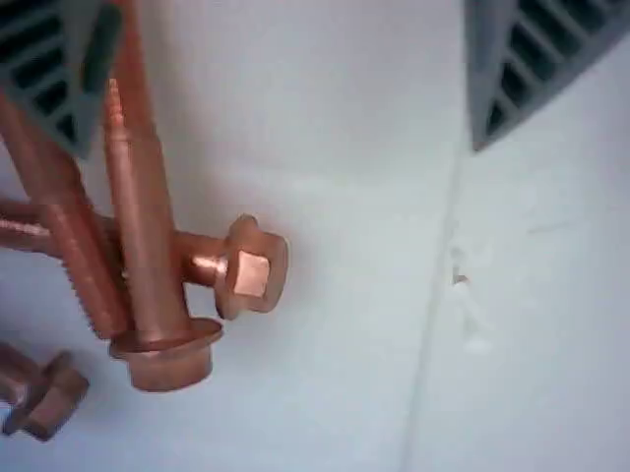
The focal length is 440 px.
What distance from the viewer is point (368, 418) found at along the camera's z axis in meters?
0.165

